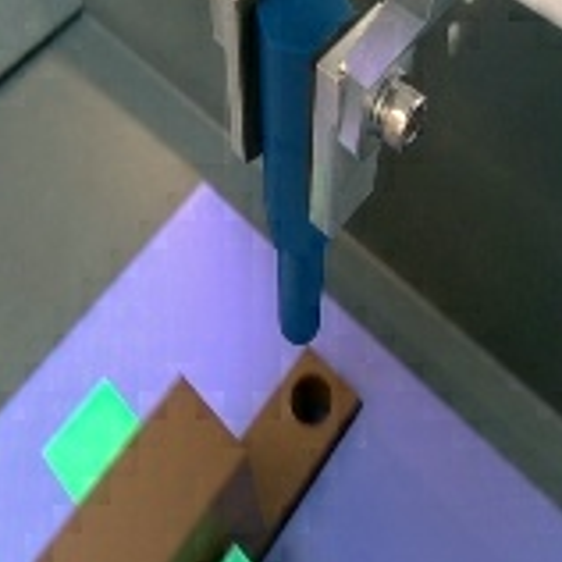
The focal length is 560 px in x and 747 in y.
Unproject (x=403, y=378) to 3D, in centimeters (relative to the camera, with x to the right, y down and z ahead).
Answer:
(5.7, 3.4, 25.9)

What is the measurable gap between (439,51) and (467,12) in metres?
0.02

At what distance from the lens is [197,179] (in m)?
0.39

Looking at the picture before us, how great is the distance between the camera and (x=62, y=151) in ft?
1.34

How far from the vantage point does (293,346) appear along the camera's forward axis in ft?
0.89

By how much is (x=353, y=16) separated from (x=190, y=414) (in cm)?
10.1

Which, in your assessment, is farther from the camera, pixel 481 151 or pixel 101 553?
pixel 481 151

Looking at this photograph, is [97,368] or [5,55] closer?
[97,368]

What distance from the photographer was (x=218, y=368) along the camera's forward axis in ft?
0.88

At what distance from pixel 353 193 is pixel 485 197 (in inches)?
6.65

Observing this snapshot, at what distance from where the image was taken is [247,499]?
18.6cm

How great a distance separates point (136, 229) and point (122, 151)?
0.189 feet

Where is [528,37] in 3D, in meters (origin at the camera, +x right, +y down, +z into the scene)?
(0.107, -0.079, 0.241)

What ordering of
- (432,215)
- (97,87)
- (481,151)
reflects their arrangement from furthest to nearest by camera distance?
(97,87) → (432,215) → (481,151)

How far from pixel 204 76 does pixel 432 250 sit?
185 millimetres

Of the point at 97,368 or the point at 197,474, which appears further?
the point at 97,368

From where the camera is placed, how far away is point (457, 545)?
227 mm

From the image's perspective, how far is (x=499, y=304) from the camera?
302 millimetres

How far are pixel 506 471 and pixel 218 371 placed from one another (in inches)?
5.23

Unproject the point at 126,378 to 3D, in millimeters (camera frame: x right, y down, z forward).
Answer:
(-75, 36, 269)

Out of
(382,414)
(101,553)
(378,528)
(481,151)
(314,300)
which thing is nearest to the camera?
(101,553)

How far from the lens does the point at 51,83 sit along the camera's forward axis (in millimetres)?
441

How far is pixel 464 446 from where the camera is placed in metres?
0.24
